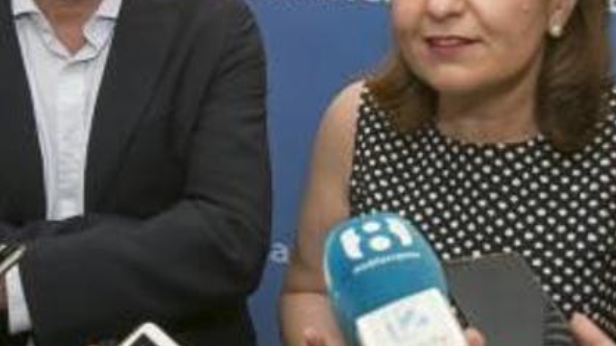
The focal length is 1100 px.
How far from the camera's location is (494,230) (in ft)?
4.69

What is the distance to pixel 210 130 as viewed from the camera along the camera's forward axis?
56.9 inches

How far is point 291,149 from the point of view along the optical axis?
97.3 inches

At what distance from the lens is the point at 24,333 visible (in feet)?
4.37

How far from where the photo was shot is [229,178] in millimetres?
1428

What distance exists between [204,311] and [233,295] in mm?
46

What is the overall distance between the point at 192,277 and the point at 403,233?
0.43 m

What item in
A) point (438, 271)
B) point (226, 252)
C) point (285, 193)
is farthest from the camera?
point (285, 193)

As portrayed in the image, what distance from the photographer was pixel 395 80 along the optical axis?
1549 millimetres

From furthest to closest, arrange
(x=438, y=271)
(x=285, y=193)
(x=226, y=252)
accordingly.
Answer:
(x=285, y=193) > (x=226, y=252) > (x=438, y=271)

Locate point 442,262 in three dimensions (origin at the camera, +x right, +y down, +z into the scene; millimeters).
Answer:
(149, 99, 1238)

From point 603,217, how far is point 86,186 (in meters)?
0.66

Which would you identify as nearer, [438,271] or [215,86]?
[438,271]

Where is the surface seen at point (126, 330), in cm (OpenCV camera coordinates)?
(-22, 19, 133)

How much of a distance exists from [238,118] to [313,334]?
33 centimetres

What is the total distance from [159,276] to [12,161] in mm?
260

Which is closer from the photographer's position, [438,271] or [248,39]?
[438,271]

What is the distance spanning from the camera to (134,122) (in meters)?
1.42

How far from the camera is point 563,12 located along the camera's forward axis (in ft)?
4.76

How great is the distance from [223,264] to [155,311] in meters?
0.11

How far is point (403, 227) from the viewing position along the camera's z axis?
101 centimetres

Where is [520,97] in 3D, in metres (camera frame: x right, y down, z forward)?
(0.28, -0.10, 1.48)
